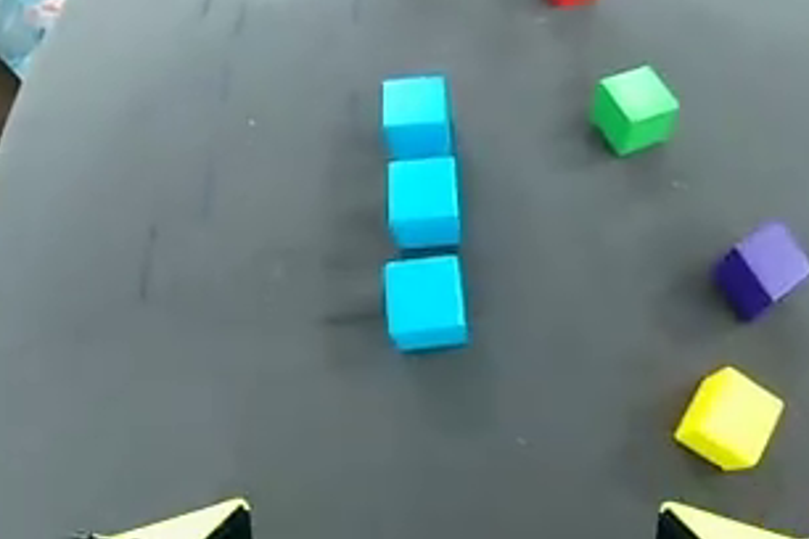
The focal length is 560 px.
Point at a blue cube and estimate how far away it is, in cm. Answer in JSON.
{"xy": [421, 289], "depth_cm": 22.5}
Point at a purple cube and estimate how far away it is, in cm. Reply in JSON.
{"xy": [770, 262], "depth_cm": 21.6}
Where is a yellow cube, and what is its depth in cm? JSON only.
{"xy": [728, 421], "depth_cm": 19.8}
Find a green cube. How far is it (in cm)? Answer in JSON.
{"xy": [633, 109], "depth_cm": 24.5}
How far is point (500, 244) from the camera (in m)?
0.261
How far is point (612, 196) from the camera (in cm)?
26.4
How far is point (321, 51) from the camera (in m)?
0.309
